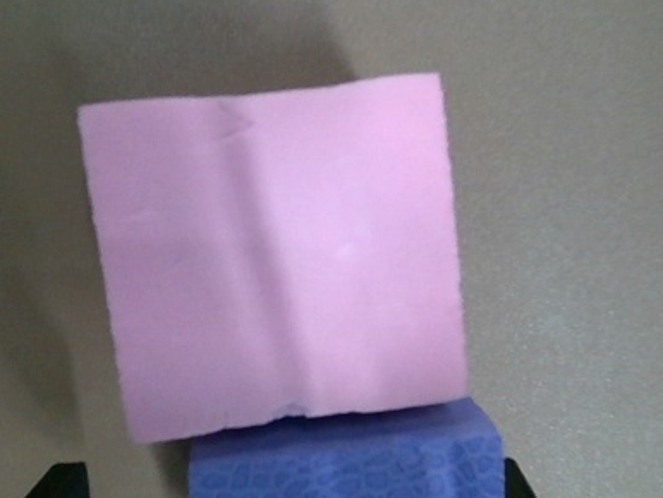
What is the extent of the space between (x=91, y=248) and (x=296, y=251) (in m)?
0.08

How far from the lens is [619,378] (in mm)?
187

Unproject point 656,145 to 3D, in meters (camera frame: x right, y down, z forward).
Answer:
(0.087, -0.028, 0.176)

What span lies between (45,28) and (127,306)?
0.09 m

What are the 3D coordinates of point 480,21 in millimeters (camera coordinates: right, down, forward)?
(38, -59, 170)

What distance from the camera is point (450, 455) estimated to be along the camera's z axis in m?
0.12

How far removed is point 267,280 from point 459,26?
0.308ft

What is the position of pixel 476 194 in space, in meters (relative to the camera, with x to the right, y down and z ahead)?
(0.039, -0.015, 0.177)

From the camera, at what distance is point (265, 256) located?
4.57 inches

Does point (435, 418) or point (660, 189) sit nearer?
point (435, 418)

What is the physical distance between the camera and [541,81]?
173mm

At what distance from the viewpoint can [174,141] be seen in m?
0.11

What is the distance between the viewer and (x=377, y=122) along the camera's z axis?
0.377 feet

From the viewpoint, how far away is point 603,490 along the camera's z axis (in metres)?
0.19

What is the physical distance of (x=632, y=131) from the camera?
0.17 metres

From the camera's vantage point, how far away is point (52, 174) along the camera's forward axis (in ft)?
0.57

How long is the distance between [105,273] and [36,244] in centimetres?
7.4

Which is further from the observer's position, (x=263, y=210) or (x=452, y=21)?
(x=452, y=21)

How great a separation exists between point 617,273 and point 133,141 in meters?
0.13

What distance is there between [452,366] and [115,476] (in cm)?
11.5

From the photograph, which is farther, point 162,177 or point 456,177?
point 456,177
